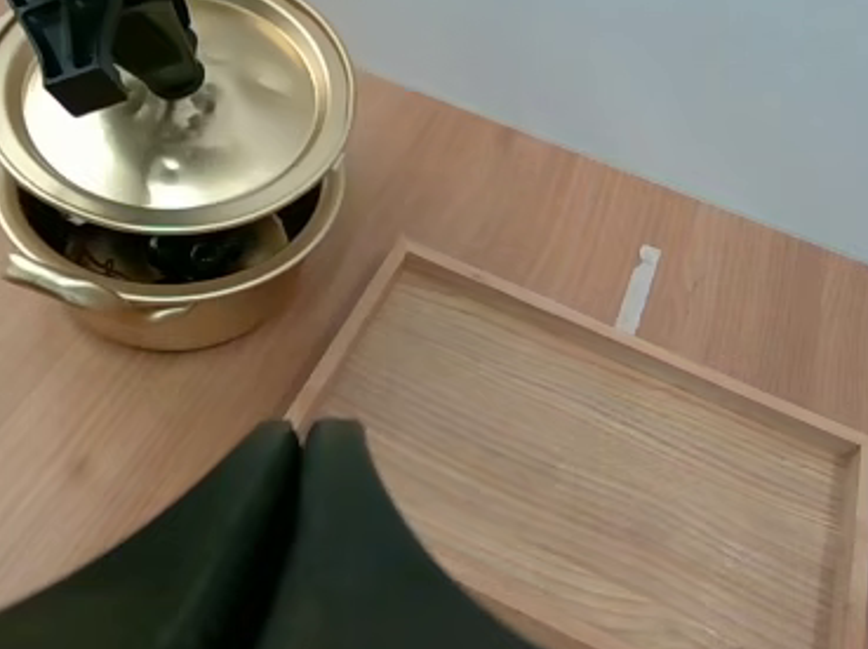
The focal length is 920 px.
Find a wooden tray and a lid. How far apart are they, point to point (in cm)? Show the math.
Wooden tray: pixel (648, 511), depth ≈ 41.5 cm
Lid: pixel (224, 156), depth ≈ 39.8 cm
Gap across the image ≈ 24.9 cm
Depth gap = 41.5 - 39.8 = 1.7 cm
Distance = √(gap across the image² + depth gap²) = √(24.9² + 1.7²) = 25.0 cm
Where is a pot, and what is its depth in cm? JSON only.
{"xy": [151, 316], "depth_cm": 39.7}
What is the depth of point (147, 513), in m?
0.39
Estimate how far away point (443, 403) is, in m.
0.44
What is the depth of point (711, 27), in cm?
49.7
